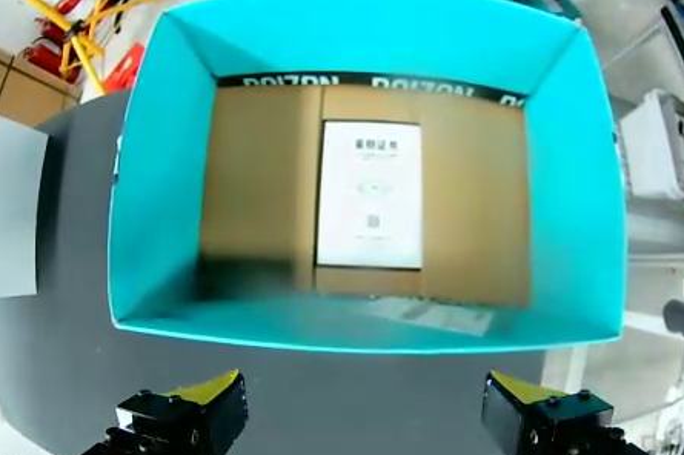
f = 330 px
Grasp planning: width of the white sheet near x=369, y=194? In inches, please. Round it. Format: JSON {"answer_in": 4}
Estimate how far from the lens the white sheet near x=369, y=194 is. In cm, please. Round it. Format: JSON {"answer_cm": 35}
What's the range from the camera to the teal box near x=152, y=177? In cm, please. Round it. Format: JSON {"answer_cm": 24}
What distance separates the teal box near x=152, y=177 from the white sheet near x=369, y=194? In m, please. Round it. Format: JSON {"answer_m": 0.22}
